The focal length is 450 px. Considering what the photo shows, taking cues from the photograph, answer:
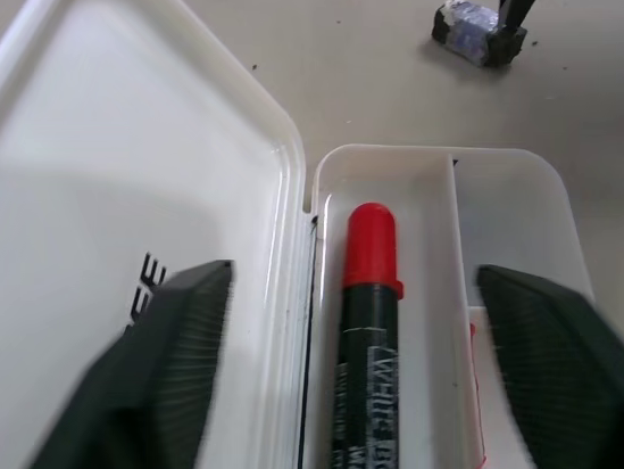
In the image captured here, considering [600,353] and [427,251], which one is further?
[427,251]

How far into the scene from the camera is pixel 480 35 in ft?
0.627

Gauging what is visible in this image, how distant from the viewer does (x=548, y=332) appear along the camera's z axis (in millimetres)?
73

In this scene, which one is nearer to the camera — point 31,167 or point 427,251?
point 31,167

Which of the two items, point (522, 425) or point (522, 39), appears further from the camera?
point (522, 39)

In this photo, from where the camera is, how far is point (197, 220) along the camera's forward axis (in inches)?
4.99

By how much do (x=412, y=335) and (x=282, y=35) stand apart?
0.504 feet

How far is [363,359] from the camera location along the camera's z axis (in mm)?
124

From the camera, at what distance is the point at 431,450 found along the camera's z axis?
122mm

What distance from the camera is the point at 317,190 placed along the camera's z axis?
0.533 feet

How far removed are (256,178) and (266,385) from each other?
69 mm

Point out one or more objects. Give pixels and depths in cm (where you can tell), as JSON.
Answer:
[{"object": "lid", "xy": [110, 199]}, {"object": "red marker", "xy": [366, 312], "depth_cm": 13.1}]

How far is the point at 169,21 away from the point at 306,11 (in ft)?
0.367

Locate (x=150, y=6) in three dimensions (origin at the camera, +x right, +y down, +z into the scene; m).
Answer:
(-0.044, -0.063, 0.125)

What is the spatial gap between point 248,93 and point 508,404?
0.409 ft

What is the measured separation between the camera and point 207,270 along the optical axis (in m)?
0.096

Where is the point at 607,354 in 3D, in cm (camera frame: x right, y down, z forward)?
(4.3, 1.7, 6.2)

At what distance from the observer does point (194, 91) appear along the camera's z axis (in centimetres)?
13.6
